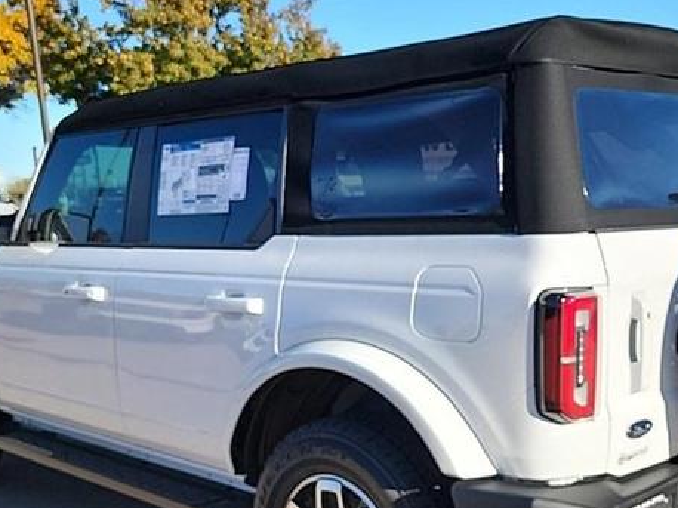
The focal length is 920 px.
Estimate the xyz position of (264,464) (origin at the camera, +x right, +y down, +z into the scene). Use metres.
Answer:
(-0.26, 0.74, 3.20)

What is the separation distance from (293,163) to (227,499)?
1.22 meters

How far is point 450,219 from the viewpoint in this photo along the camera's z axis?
261 centimetres

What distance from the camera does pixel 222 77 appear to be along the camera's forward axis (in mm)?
3530

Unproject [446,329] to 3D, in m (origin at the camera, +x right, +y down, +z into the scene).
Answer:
(0.29, 0.21, 2.48)

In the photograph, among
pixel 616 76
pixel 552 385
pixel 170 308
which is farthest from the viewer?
pixel 170 308

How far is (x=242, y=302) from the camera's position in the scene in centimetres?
306

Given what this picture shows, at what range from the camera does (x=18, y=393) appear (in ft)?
14.1

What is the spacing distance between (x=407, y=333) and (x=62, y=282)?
1.92 metres

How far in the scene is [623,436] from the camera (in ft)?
8.01

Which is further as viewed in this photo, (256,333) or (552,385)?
(256,333)

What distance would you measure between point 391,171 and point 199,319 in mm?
895

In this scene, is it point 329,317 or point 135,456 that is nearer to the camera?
point 329,317

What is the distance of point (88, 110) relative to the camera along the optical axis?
13.7ft

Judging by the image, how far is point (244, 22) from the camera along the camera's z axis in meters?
34.2

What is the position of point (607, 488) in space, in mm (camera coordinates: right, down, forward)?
(725, 630, 2390)

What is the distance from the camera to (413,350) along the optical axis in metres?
2.56

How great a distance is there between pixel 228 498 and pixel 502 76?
1.77 metres

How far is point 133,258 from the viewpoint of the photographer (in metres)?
3.62

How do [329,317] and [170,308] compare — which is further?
[170,308]

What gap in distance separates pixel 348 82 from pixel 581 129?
0.79m

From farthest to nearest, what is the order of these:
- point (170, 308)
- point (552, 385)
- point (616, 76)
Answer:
point (170, 308) > point (616, 76) > point (552, 385)

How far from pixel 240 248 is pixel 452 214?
0.91 meters
